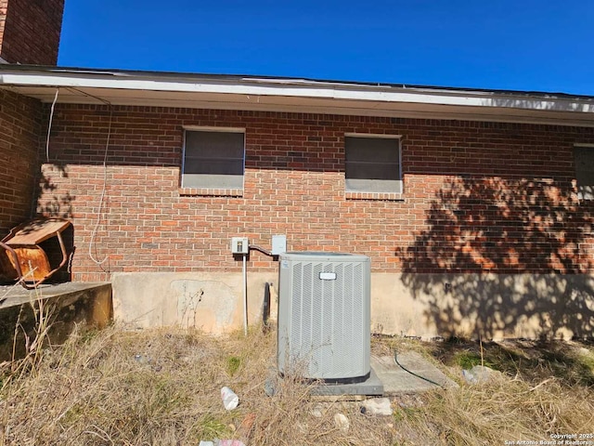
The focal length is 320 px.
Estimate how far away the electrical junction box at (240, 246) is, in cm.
467.2
